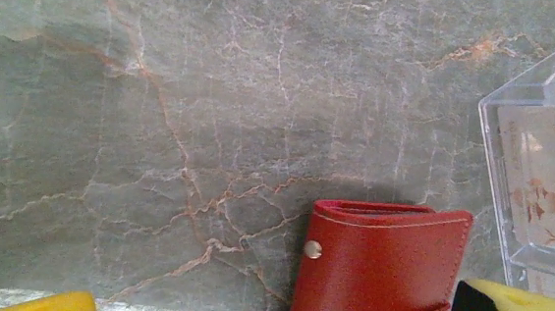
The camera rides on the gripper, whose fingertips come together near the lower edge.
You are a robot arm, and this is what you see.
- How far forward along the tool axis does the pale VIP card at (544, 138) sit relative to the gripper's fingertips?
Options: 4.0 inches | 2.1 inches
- 4.0 inches
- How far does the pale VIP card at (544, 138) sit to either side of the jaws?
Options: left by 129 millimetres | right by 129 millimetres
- right by 129 millimetres
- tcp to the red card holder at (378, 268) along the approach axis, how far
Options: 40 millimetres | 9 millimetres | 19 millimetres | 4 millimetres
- 40 millimetres
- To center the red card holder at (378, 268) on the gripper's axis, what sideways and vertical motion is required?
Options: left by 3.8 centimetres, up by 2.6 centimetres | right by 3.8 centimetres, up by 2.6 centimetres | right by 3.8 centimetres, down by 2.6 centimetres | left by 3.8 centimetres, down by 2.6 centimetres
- right by 3.8 centimetres, down by 2.6 centimetres
